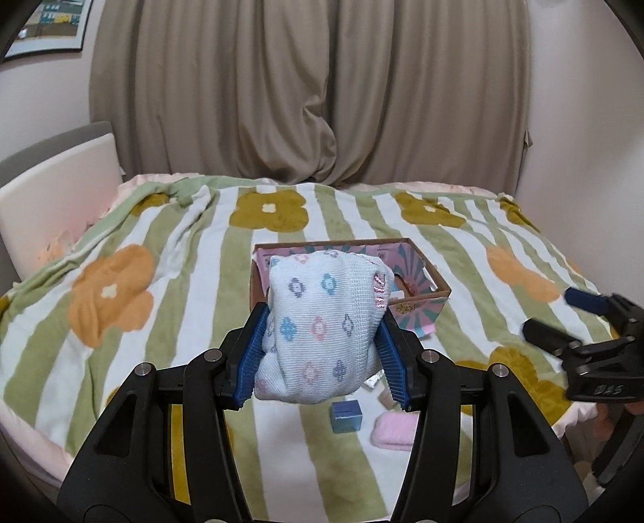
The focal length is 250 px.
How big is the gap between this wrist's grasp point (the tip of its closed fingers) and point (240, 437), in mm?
296

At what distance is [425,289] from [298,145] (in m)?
0.754

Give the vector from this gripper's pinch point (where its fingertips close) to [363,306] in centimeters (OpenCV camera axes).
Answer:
(1.8, -1.1, -2.5)

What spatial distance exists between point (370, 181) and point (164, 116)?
0.995m

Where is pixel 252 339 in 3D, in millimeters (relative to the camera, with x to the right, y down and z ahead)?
(-27, 34, 91)

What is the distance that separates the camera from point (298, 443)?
0.912ft

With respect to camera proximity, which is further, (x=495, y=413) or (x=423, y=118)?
(x=423, y=118)

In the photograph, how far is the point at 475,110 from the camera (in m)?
0.891

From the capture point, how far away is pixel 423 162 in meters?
1.055

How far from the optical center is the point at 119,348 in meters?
0.344

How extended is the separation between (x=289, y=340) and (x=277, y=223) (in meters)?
0.675

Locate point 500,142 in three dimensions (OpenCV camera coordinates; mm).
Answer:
(953, -587, 982)

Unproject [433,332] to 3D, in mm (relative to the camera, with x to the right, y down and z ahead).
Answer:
(226, 162, 452)

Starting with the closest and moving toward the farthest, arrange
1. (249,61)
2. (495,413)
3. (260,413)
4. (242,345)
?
(495,413)
(242,345)
(260,413)
(249,61)

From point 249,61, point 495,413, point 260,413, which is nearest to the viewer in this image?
point 495,413

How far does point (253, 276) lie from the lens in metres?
0.442

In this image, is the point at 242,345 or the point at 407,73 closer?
the point at 242,345

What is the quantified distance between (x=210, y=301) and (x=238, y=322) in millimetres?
89

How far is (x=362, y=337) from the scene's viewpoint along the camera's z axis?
10.2 centimetres

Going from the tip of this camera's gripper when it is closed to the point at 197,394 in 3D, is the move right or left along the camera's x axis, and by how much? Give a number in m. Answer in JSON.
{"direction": "left", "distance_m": 0.036}

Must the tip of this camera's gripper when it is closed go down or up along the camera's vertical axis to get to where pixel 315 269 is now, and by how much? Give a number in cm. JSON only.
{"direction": "up", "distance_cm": 2.8}

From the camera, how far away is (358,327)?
102mm

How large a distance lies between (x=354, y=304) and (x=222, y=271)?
530 mm

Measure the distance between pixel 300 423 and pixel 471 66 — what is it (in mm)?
1402

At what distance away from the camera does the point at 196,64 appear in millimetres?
710

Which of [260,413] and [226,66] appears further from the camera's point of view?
[226,66]

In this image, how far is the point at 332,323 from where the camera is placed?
99 mm
